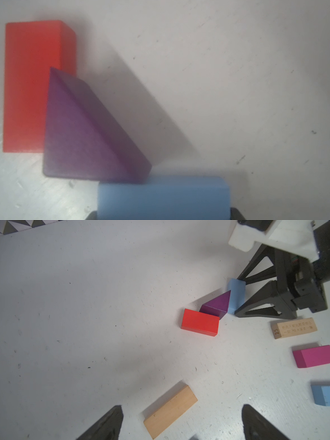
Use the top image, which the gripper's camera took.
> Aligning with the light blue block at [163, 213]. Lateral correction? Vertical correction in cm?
Translate 0.4 centimetres to the right and 1.4 centimetres up.
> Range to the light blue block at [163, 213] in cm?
That's 7.9 centimetres.
